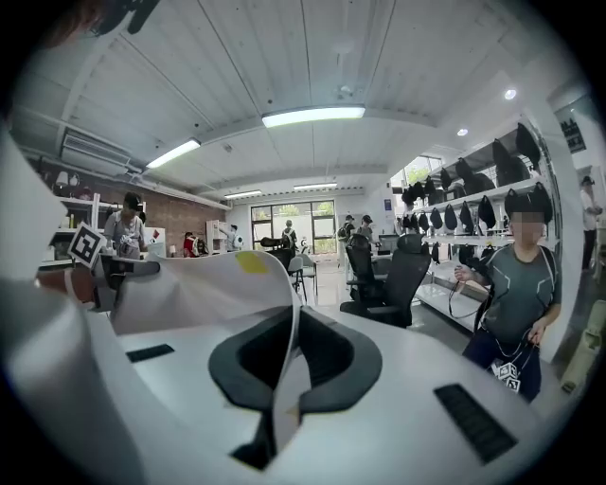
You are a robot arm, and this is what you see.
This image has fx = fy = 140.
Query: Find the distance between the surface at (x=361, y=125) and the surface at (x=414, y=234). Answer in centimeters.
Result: 189.4 cm
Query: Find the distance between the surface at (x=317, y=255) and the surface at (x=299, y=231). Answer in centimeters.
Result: 98.0 cm
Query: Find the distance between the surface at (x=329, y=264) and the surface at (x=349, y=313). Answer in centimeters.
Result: 353.4 cm
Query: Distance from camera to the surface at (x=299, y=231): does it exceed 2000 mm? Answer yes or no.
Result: Yes
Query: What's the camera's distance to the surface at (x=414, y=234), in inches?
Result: 41.4 in
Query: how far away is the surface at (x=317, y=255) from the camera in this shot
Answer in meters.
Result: 4.659 m
